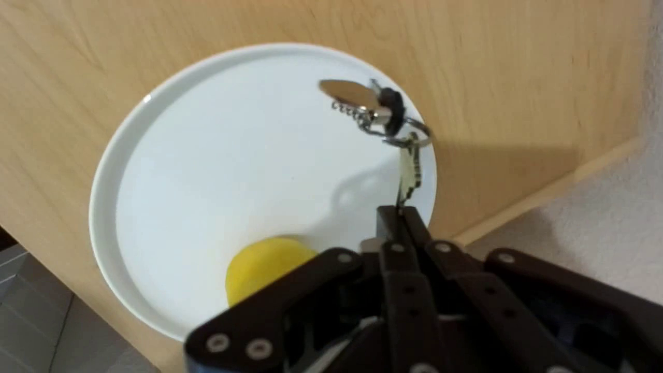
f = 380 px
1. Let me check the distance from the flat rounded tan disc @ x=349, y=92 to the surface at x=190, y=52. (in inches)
4.3
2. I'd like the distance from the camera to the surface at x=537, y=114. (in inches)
14.2
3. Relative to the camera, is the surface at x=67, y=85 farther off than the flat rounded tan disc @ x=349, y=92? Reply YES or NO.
NO
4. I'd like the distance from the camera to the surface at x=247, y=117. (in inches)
10.2
